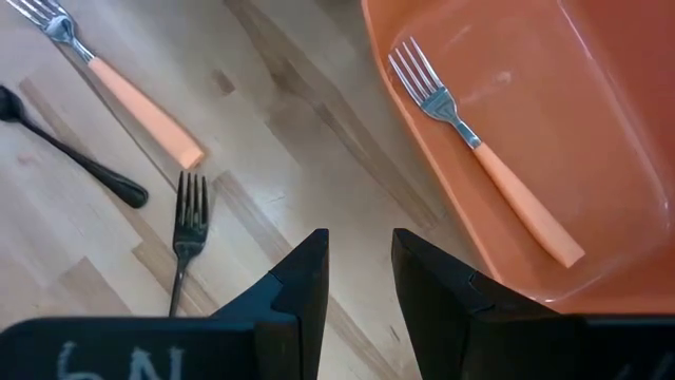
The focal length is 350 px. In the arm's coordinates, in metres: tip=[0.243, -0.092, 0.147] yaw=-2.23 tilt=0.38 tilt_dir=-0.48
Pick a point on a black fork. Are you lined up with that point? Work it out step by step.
Black fork: at (188, 226)
Where the gripper would land: (365, 216)
Gap right in the image: about -0.136 m
Gap up in the image: about -0.008 m
Image right, in the arm's axes = (cos(yaw), sin(yaw)) = (cos(-2.23), sin(-2.23)) = (-0.612, -0.790)
Image up, in the arm's axes = (-sin(yaw), cos(yaw)) = (0.790, -0.612)
Move = gap right * image right + gap up * image up = -0.136 * (-0.612, -0.790) + (-0.008) * (0.790, -0.612) = (0.077, 0.112) m
New position = tip + move = (0.243, -0.092) + (0.077, 0.112) = (0.320, 0.020) m
Distance to move = sqrt(0.077^2 + 0.112^2) = 0.136 m
Lined up (within 0.02 m)? 0.136 >= 0.02, so no
